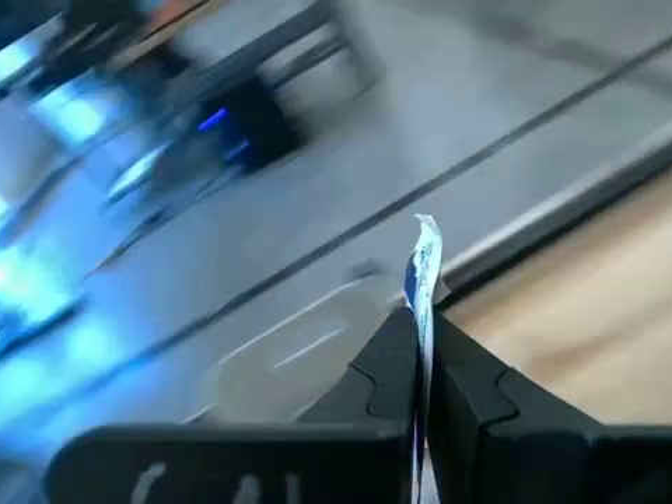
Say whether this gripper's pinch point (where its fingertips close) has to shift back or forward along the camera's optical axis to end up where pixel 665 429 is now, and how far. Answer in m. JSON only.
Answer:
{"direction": "back", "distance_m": 0.074}

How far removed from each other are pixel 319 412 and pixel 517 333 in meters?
0.288

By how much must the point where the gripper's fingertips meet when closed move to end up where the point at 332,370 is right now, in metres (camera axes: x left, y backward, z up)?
(0.022, -0.238, -0.070)

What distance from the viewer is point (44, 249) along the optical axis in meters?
3.457

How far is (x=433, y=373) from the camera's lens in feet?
0.270

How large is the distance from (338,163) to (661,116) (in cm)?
147.9

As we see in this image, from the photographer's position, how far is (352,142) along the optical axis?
8.312 ft

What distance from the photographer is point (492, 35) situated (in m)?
2.586

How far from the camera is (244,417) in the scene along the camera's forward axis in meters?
0.333

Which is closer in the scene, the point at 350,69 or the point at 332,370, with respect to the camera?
the point at 332,370

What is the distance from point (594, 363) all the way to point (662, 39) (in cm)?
217.9

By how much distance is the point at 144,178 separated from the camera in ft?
11.113

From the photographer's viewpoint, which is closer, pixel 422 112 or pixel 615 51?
pixel 615 51

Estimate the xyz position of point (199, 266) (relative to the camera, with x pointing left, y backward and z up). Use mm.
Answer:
(685, -2375, -75)

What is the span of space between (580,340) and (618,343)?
23 mm

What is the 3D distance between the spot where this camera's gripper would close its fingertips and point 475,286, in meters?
0.262

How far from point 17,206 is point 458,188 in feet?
10.554

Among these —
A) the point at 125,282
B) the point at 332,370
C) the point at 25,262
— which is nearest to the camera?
the point at 332,370

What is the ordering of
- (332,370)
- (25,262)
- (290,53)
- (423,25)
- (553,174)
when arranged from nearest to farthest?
(332,370) → (553,174) → (290,53) → (423,25) → (25,262)

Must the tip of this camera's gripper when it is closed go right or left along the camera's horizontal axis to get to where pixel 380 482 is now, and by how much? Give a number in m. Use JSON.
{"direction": "left", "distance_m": 0.017}

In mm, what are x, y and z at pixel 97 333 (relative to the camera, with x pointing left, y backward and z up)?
(1190, -2380, -412)

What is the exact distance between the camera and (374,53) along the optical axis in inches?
119.06

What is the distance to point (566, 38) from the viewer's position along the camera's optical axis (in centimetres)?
218.4

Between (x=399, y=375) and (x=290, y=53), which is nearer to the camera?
(x=399, y=375)

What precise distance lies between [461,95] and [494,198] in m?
0.879

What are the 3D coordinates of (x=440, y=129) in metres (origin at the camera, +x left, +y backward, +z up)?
(-0.510, -2.170, 0.596)

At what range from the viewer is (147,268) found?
2.628 metres
